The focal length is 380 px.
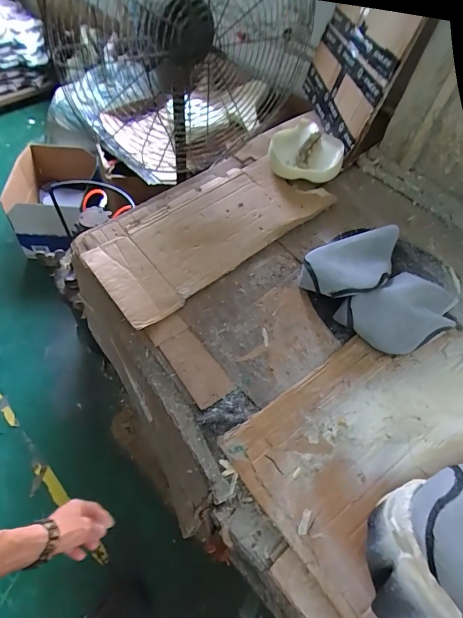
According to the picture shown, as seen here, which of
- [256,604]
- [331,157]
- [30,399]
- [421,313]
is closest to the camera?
[421,313]

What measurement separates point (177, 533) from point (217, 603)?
22.3 cm

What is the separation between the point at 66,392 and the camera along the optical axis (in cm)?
143.2

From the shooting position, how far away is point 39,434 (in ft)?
4.498

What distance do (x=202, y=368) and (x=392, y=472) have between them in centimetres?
38.2

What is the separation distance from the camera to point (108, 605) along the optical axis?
42.46 inches

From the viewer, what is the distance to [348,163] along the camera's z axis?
1080 mm

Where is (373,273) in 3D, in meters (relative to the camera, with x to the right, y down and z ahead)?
(0.308, -0.078, 0.815)

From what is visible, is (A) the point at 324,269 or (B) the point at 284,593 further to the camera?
(A) the point at 324,269

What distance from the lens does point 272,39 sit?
3.956 feet

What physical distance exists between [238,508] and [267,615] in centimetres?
75.5

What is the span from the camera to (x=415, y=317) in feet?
2.466

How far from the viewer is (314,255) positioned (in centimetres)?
80.5

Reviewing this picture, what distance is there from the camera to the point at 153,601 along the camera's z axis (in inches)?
43.03

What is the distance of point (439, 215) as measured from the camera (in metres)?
1.007

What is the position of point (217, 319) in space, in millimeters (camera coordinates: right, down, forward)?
(-29, 23, 793)

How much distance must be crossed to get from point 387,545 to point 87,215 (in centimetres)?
106.2

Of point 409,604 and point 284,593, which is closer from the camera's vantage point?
point 409,604

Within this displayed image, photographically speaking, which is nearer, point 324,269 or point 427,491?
point 427,491

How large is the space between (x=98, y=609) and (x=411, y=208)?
142.4cm

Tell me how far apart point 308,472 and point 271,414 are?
0.371 feet

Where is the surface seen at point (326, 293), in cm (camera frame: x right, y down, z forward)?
(19.7, -3.3, 77.7)

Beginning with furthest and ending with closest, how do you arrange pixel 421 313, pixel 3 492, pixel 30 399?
pixel 30 399
pixel 3 492
pixel 421 313
